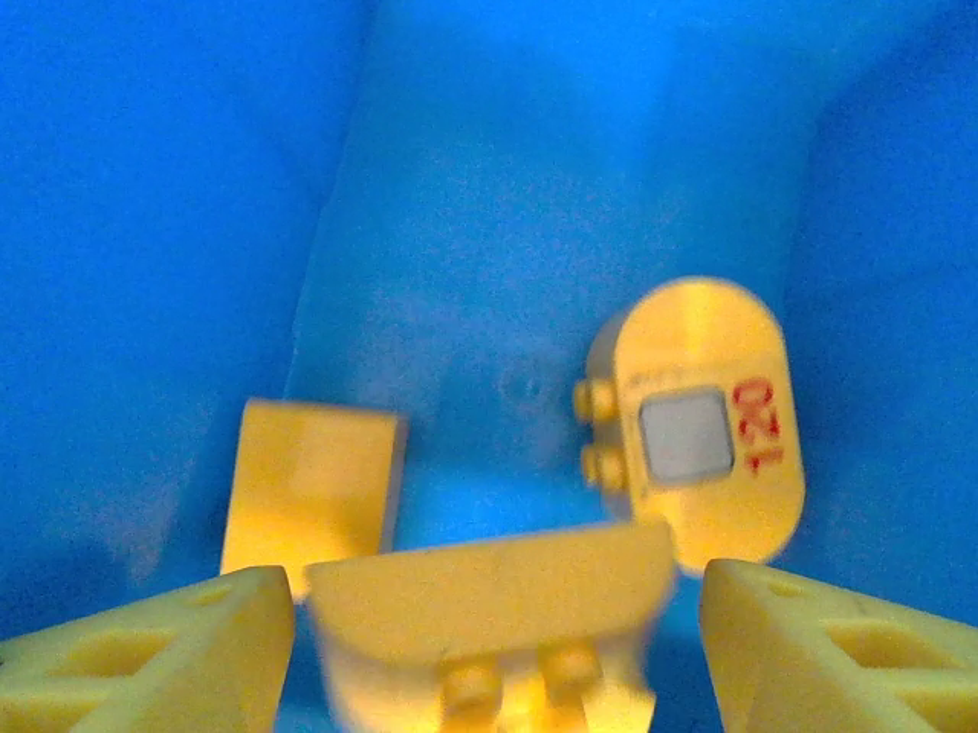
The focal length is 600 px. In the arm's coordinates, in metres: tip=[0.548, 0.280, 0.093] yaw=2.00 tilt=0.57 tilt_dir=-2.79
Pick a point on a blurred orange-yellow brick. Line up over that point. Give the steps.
Blurred orange-yellow brick: pixel (489, 603)
Going straight down, the gripper lands at: (497, 592)
Gap right in the picture ≈ -0.002 m
Gap up in the picture ≈ 0.003 m
Picture right, in the arm's axes = (cos(yaw), sin(yaw)) = (cos(2.00), sin(2.00)) = (-0.416, 0.909)
Picture up, in the arm's axes = (-sin(yaw), cos(yaw)) = (-0.909, -0.416)
Move = gap right * picture right + gap up * picture up = -0.002 * (-0.416, 0.909) + 0.003 * (-0.909, -0.416) = (-0.002, -0.003) m
New position = tip + move = (0.548, 0.280) + (-0.002, -0.003) = (0.546, 0.277) m
Distance to move = sqrt((-0.002)^2 + (-0.003)^2) = 0.004 m
Lined up already (within 0.02 m)? 0.004 < 0.02, so yes
